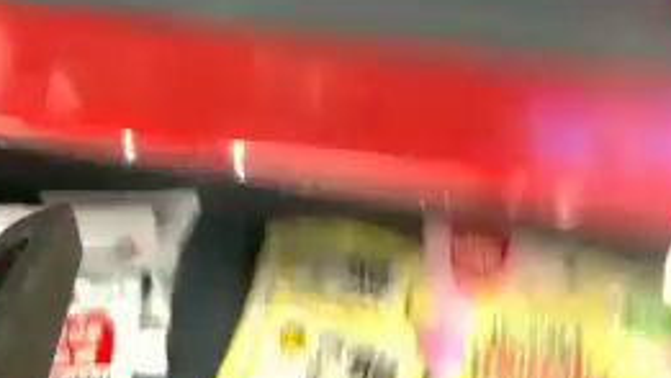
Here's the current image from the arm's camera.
Query: Work out how far point x=245, y=322 is from the camera's viewpoint.
1) 12 in
2) 26 in
Result: 2)
Query: Please tell me the depth of point x=404, y=353 as seen from the camera.
1) 14 in
2) 5 in
3) 25 in
4) 8 in
Result: 3)
Query: Depth check: is point x=183, y=106 in front of point x=656, y=315 from the camera's point of view?
1) Yes
2) No
Result: 1)
Query: From where this photo was taken, how far away is point x=224, y=338?
1) 26 in
2) 13 in
3) 6 in
4) 56 in
Result: 1)
Query: So how far away from us is point x=368, y=361 in this picture?
1) 43 in
2) 25 in
Result: 2)
